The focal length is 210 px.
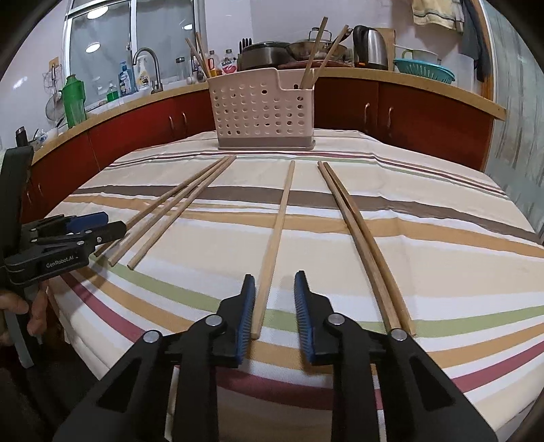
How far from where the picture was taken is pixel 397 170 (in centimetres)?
25.9

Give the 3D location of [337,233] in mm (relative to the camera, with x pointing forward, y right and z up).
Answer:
(167, 53, -3)

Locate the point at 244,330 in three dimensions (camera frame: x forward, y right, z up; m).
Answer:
(0.079, -0.012, -0.042)

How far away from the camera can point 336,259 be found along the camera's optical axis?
0.146 meters

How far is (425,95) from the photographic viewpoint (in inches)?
14.97

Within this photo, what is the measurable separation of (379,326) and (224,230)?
14.4cm

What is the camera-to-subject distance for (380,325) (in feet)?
0.333

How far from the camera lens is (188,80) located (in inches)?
42.18

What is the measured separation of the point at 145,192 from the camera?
0.265 m

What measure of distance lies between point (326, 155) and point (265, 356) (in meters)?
0.294

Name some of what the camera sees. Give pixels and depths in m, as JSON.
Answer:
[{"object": "pink utensil basket", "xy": [261, 108], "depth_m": 0.305}, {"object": "single chopstick", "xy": [275, 234], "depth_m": 0.172}]

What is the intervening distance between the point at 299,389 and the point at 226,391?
0.037 metres

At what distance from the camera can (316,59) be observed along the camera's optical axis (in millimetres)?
738

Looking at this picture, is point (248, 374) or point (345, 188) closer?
point (248, 374)

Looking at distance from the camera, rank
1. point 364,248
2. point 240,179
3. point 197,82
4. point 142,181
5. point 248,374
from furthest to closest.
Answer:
point 197,82 > point 142,181 > point 240,179 > point 364,248 > point 248,374

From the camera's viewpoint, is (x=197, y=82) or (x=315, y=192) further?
(x=197, y=82)

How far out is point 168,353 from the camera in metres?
0.062

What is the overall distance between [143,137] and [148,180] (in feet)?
1.976
